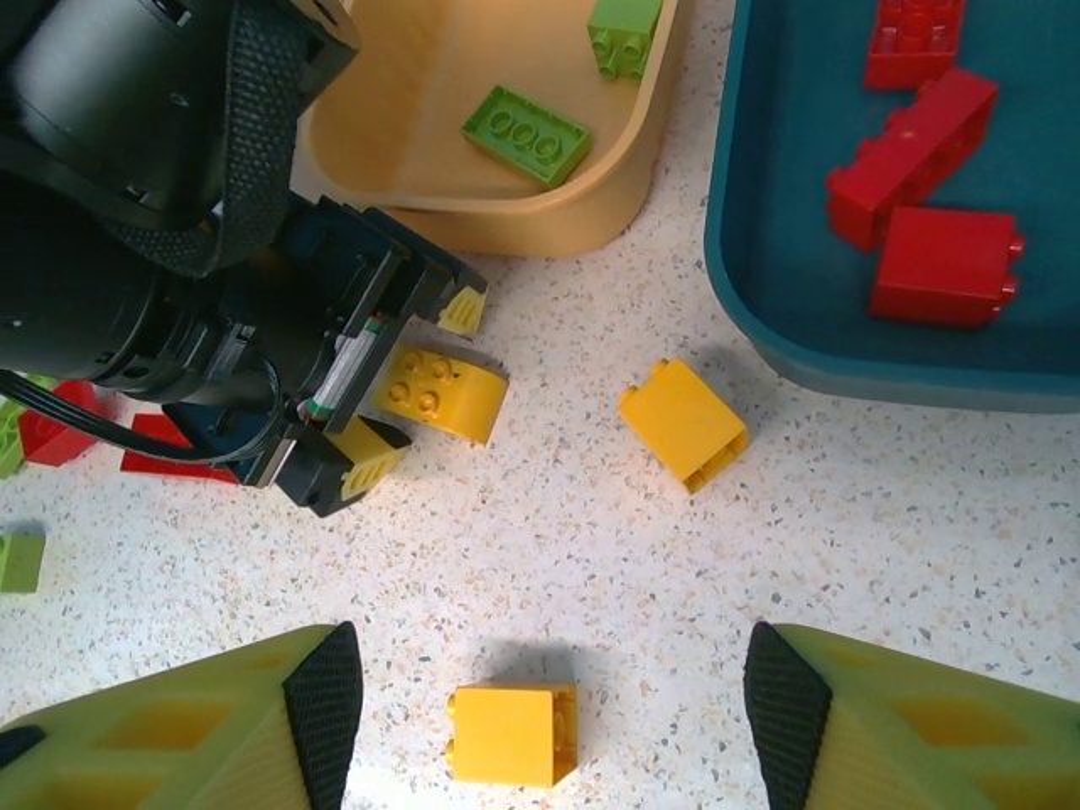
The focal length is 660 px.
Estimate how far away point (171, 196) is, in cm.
13.7
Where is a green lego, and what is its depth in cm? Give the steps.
Position in the image: (21, 549)
Endpoints: (22, 535), (22, 593)
Size in the image = 593 − 535 = 58 px
True size ≈ 3.1 cm
Distance = focal length × true size ÷ size in the image = 660 × 3.1 ÷ 58 = 35.3 cm
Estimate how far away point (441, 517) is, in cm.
30.0
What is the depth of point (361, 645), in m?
0.296
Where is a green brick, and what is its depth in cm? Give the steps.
Position in the image: (512, 127)
Endpoints: (510, 164), (543, 108)
Size in the image = √((543 − 510)² + (164 − 108)²) = 65 px
True size ≈ 3.4 cm
Distance = focal length × true size ÷ size in the image = 660 × 3.4 ÷ 65 = 34.5 cm
